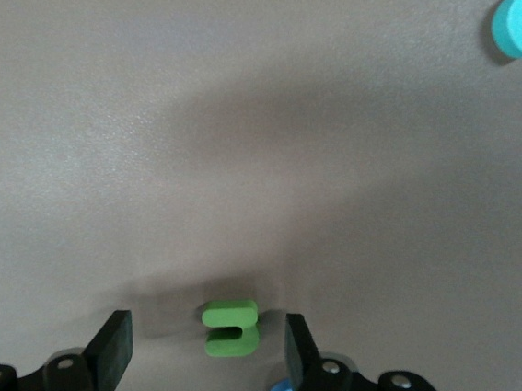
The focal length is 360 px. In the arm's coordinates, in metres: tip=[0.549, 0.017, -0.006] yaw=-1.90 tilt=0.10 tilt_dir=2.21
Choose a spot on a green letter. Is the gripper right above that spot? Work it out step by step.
Green letter: at (231, 327)
Spot straight below the gripper: (207, 337)
Offset right in the picture ≈ 0.011 m
Offset up in the picture ≈ 0.005 m
Picture right, in the arm's axes = (cos(yaw), sin(yaw)) = (cos(-1.90), sin(-1.90)) = (-0.323, -0.946)
Picture up, in the arm's axes = (-sin(yaw), cos(yaw)) = (0.946, -0.323)
Move = offset right · picture right + offset up · picture up = 0.011 · (-0.323, -0.946) + 0.005 · (0.946, -0.323) = (0.001, -0.012) m
Target = tip + move = (0.549, 0.017) + (0.001, -0.012) = (0.550, 0.005) m
Length of the move = √(0.001² + (-0.012)²) = 0.012 m
Lined up (within 0.02 m)? 0.012 < 0.02, so yes
